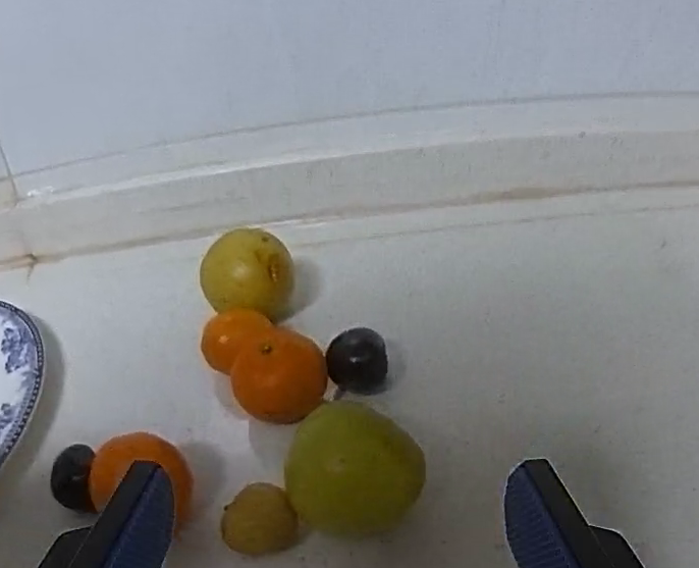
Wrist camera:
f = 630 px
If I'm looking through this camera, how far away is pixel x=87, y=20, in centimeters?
Roughly 33.4 cm.
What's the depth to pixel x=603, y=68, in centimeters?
Roughly 36.2 cm.
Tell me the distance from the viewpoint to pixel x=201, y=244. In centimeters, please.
Roughly 40.2 cm.
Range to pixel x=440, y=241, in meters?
Roughly 0.370 m.
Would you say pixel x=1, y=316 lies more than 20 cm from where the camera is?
Yes.
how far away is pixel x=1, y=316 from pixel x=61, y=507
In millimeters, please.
Roughly 154 mm.
